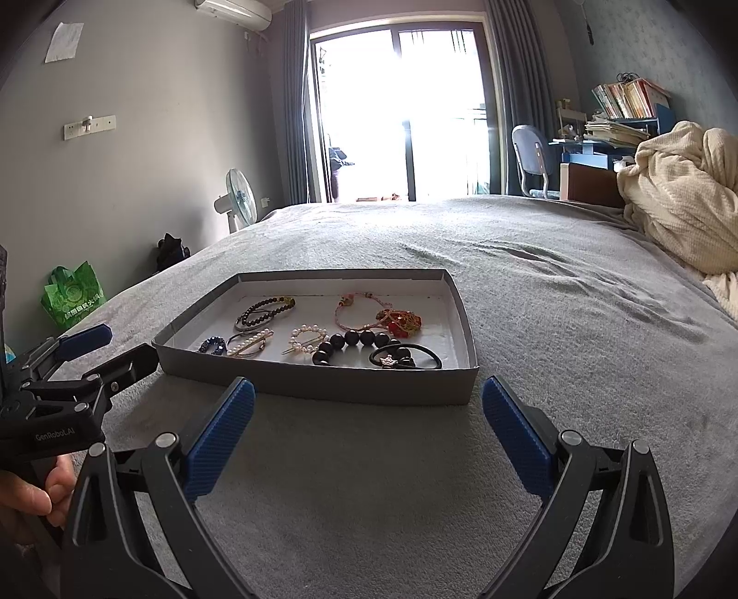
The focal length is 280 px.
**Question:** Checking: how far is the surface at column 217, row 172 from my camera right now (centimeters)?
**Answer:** I'd estimate 171.0 centimeters.

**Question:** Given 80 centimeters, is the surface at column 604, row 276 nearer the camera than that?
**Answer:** yes

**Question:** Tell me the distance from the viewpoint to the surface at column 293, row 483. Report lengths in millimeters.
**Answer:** Maybe 141 millimeters.

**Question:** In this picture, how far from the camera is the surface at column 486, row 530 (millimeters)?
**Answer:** Depth: 103 millimeters.

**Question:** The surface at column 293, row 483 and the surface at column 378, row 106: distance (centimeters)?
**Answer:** I get 305.2 centimeters.

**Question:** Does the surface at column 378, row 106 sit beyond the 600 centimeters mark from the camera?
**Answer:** no

